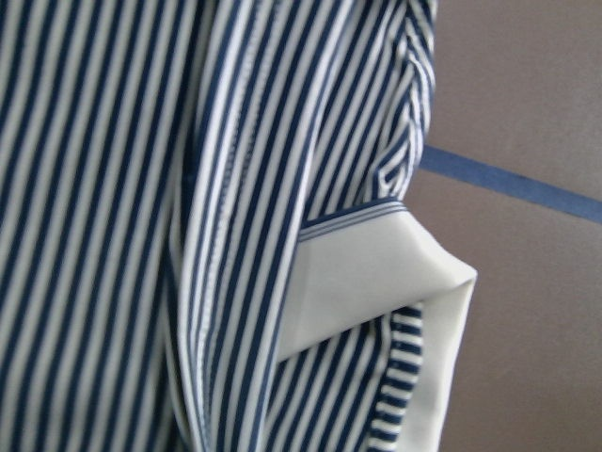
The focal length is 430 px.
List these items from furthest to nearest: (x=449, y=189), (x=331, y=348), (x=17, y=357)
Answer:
1. (x=449, y=189)
2. (x=331, y=348)
3. (x=17, y=357)

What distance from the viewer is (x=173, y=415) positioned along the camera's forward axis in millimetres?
143

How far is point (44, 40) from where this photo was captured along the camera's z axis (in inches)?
5.23

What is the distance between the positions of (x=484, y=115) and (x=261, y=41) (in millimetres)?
98

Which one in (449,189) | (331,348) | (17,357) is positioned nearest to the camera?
(17,357)

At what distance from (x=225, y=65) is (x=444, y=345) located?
12.6 centimetres

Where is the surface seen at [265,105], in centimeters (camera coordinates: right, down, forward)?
(-1.2, -4.0, 14.8)

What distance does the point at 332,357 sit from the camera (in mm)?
154

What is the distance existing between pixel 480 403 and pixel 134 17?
193mm

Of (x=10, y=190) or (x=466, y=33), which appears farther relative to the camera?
(x=466, y=33)

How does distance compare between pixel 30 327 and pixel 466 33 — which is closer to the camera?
pixel 30 327

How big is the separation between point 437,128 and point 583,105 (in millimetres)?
79

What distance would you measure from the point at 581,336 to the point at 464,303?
2.97 inches

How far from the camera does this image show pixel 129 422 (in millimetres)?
140

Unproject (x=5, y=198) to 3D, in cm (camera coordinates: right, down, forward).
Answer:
(-8.9, -0.8, 13.1)

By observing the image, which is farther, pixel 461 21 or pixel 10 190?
pixel 461 21

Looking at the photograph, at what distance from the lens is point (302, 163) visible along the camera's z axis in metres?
0.148

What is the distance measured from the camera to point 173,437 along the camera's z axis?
0.143 meters

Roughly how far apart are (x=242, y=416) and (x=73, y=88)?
0.117 metres

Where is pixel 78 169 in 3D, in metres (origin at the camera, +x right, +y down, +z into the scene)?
(-0.070, -0.017, 0.136)

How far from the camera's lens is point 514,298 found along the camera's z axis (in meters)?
0.185

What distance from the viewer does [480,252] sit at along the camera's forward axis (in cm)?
18.0

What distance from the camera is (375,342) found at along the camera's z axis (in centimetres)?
15.6
